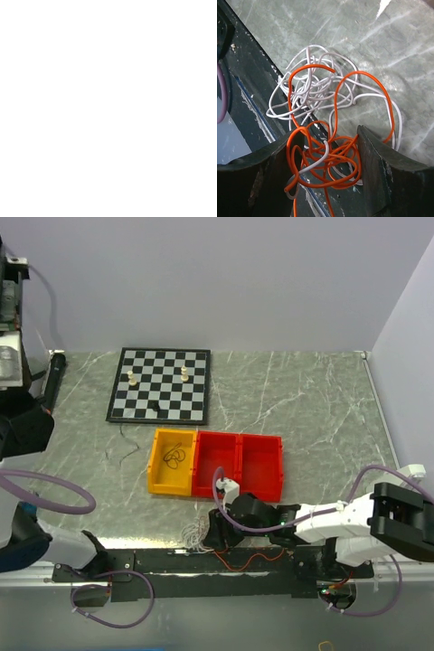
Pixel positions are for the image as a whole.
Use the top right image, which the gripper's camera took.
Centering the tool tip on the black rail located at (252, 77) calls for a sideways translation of ten centimetres to the left.
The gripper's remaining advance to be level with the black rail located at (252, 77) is nine centimetres.
